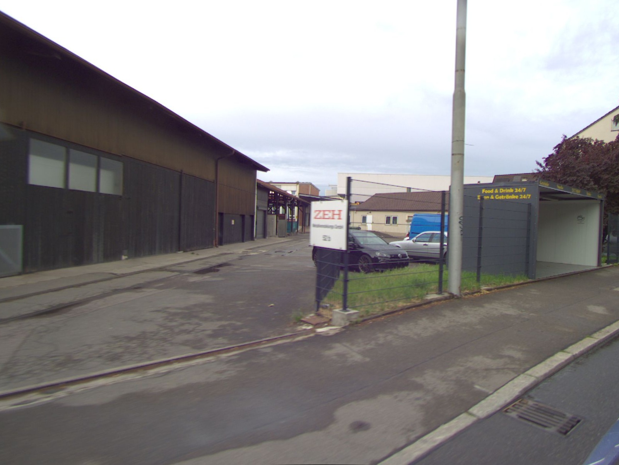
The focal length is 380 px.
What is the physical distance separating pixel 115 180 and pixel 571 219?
1746 centimetres

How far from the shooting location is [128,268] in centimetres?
1302

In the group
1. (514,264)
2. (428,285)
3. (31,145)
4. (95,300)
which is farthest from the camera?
(31,145)

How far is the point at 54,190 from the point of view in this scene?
38.2 feet

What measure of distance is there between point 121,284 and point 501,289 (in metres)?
9.24

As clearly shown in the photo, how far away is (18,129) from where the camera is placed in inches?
404

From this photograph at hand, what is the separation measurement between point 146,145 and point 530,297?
49.3 ft

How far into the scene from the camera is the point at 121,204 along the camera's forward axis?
48.6ft

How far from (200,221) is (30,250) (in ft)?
36.2

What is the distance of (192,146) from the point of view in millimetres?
20498

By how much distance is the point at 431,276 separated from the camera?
8.95 metres

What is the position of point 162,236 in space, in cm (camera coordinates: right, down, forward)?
(-676, 18, 1794)

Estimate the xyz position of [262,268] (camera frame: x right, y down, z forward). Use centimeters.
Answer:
(-167, 125, 1394)

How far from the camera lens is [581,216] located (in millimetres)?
13899

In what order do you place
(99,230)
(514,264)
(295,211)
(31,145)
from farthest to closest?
(295,211), (99,230), (31,145), (514,264)

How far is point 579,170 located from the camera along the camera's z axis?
17.4 metres

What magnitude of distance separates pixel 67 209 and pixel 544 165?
67.4 ft

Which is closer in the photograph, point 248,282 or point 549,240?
point 248,282

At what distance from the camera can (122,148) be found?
48.3ft

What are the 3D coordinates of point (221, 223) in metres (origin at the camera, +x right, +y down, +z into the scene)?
(-5.77, -0.58, 25.39)

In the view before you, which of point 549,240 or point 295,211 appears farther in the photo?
point 295,211

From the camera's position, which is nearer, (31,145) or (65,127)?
(31,145)

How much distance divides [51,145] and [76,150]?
39.3 inches
